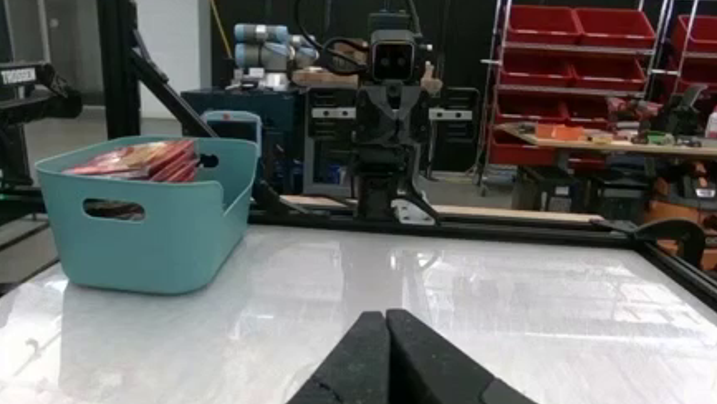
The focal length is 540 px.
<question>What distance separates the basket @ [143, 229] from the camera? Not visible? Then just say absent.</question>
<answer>about 48.3 centimeters</answer>
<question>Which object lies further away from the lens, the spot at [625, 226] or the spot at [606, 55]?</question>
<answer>the spot at [606, 55]</answer>
